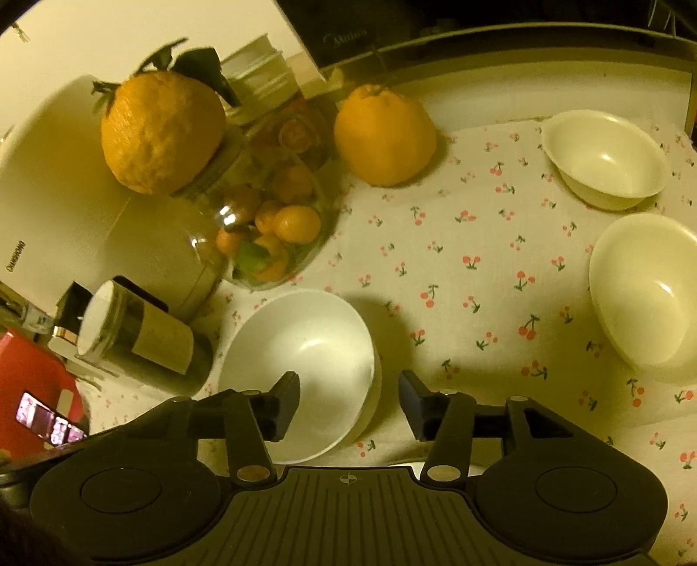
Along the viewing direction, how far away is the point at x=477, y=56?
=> Somewhere near 24.3 cm.
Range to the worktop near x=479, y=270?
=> Somewhere near 22.6 cm.
